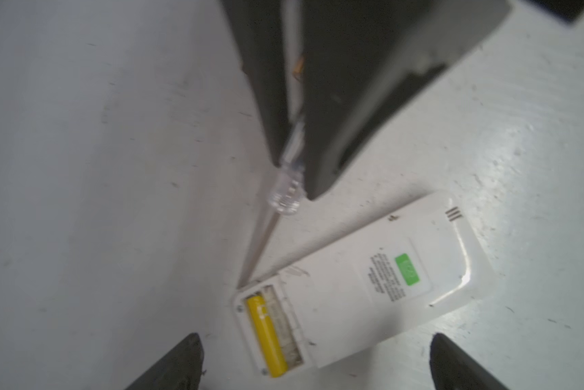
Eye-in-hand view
- from the fingertips, is the yellow battery at pixel (276, 364) under 3 inches away
Yes or no?
- Yes.
